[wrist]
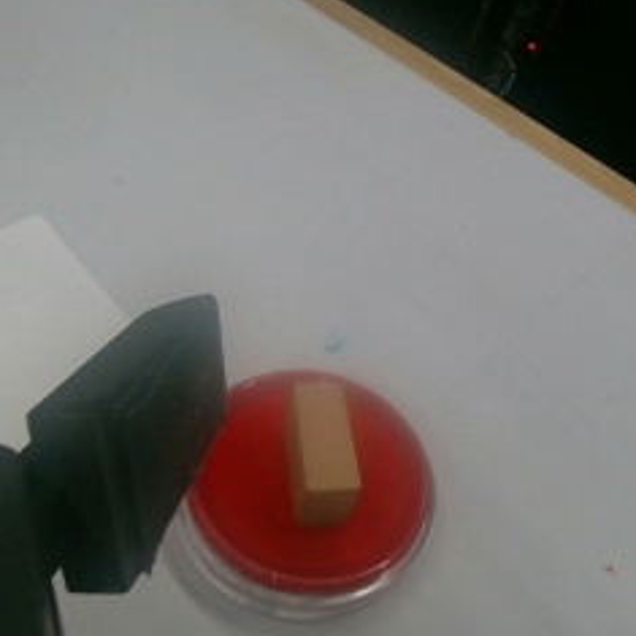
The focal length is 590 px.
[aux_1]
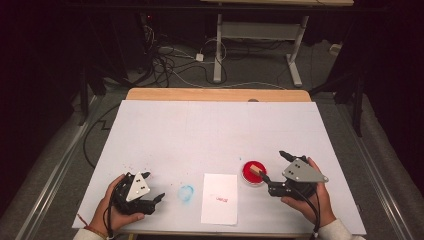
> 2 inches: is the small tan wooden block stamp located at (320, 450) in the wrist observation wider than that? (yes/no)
No.
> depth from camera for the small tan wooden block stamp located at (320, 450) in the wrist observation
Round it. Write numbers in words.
Six inches.
